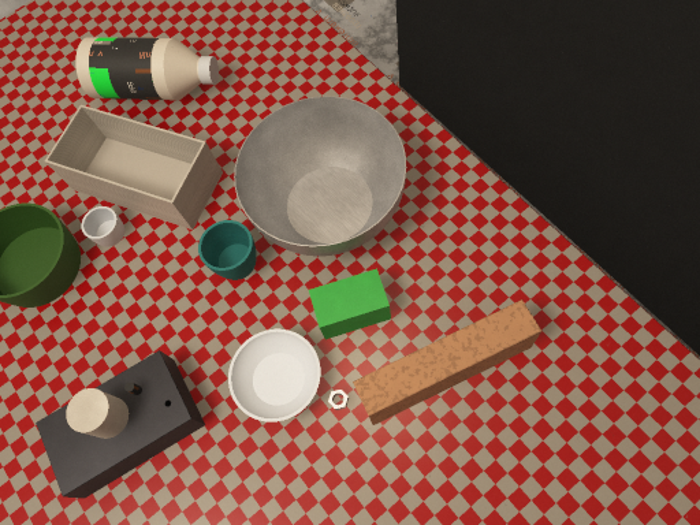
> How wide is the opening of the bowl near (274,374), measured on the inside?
7.9 centimeters.
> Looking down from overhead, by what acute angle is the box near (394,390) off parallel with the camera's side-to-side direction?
25 deg.
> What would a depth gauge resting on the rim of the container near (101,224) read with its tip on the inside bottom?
2.4 centimeters.
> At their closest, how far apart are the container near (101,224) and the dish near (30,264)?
1.3 centimeters.
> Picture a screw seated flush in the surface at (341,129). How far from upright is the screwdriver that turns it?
63 deg.
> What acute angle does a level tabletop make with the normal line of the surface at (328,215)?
90 deg.
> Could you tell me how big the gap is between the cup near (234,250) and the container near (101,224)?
10.2 centimeters.
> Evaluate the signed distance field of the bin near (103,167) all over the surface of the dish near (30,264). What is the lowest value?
4.1 centimeters.
